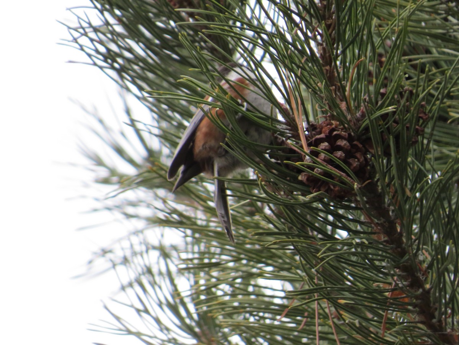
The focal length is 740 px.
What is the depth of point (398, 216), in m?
0.382
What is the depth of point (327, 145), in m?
0.377
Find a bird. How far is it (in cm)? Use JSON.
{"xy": [211, 138], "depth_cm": 51.8}
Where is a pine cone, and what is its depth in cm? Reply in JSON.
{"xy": [339, 151], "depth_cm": 37.5}
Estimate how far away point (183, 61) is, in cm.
49.4
